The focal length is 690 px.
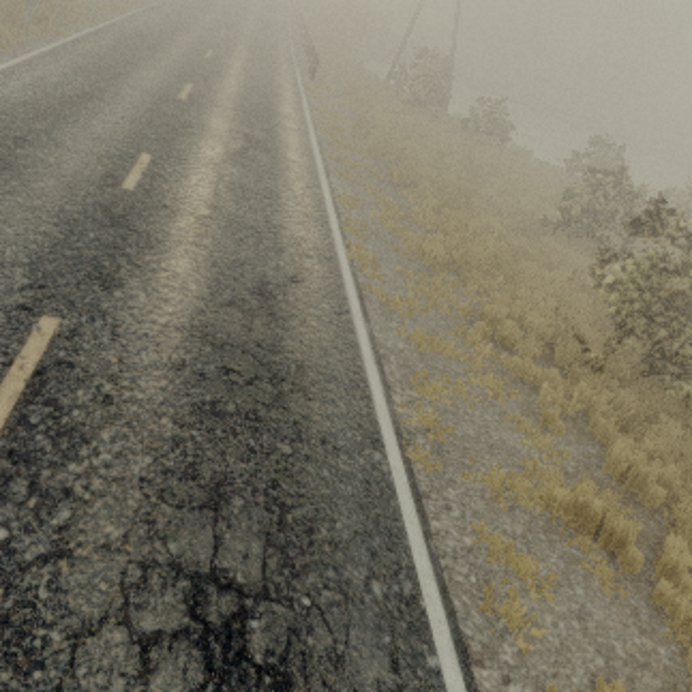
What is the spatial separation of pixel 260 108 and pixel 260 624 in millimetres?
16558

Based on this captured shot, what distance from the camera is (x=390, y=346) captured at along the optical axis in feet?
31.7

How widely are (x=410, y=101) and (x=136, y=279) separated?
25224mm

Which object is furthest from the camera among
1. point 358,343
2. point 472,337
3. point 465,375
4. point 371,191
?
point 371,191

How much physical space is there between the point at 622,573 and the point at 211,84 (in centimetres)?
1689

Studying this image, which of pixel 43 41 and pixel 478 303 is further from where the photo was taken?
pixel 43 41

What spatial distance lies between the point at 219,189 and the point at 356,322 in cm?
410

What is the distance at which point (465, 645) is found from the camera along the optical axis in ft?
19.0

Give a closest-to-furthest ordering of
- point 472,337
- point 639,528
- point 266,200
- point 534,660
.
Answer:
1. point 534,660
2. point 639,528
3. point 472,337
4. point 266,200

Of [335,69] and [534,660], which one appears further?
[335,69]

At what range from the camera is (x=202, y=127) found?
1493 cm

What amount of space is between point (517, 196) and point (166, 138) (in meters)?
10.6

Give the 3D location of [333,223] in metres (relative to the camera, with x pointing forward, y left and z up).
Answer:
(12.80, 0.23, 2.37)

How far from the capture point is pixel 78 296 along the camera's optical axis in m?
7.44

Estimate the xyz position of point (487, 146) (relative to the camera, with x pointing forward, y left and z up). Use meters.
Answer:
(26.95, -5.80, 8.20)

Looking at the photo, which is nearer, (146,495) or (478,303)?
(146,495)

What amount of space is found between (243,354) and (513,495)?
10.8ft

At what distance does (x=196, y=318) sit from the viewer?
26.2 ft

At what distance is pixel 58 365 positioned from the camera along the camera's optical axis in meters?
6.41

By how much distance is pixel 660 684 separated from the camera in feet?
20.5

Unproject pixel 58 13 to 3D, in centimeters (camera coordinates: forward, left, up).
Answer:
(2162, 966, 1118)

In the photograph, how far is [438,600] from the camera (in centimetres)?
590

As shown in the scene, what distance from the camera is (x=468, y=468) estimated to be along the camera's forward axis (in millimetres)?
7899
